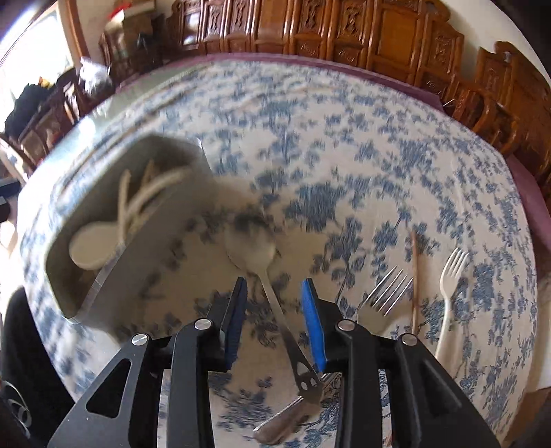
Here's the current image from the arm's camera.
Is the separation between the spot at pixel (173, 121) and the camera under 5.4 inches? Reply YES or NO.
NO.
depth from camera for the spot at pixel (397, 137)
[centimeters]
27.2 centimeters.
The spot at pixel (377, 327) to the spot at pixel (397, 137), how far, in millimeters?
285 millimeters.
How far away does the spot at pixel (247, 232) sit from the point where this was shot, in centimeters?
19.4 centimeters.
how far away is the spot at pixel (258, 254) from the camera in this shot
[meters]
0.183 meters.
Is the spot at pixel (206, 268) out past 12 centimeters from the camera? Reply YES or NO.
YES.
